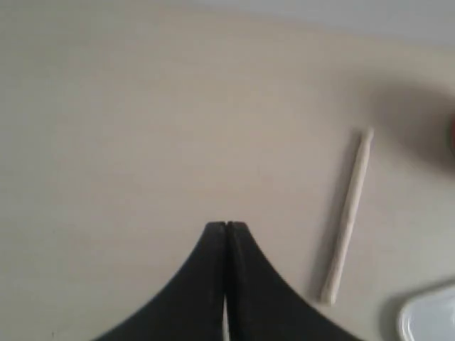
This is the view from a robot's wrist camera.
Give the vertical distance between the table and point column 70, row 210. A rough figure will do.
It's 0 mm up.

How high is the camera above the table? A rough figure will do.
The camera is at 375 mm.

